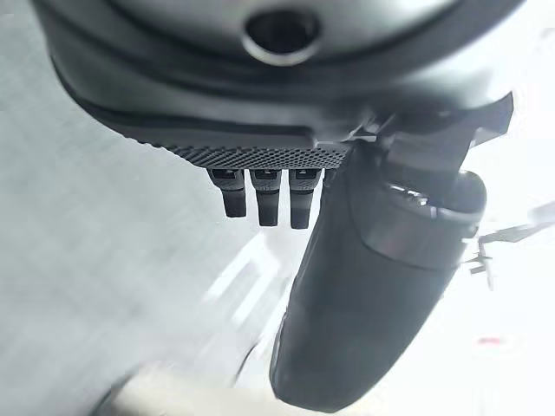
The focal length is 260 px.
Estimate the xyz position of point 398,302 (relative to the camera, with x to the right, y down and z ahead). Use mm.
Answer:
(29, 22, 69)

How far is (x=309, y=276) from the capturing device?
0.259 ft

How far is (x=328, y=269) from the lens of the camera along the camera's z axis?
2.85 inches

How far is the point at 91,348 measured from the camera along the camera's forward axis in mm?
499

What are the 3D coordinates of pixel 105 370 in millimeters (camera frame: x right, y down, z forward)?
(-356, 294, 506)

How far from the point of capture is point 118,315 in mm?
540

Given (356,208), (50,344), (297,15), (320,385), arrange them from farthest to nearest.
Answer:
(50,344), (320,385), (356,208), (297,15)

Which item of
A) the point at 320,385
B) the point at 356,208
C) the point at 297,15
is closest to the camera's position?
the point at 297,15

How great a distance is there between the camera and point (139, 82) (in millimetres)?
53

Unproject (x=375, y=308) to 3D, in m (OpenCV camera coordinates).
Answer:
(0.023, 0.025, 0.072)

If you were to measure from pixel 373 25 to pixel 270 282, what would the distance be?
0.871m

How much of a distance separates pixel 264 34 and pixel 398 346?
8.1 cm

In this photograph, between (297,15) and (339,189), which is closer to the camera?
(297,15)

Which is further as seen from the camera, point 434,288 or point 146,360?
point 146,360

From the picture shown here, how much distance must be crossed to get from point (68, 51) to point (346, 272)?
0.246 ft

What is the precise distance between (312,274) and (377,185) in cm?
3.3

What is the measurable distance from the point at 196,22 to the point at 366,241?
0.182ft

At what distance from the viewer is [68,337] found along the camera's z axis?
47.8 centimetres

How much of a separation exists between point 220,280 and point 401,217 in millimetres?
732

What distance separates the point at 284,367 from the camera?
0.297 feet

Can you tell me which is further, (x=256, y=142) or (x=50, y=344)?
(x=50, y=344)

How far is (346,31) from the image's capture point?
43 mm

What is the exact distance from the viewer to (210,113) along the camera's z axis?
0.057 m
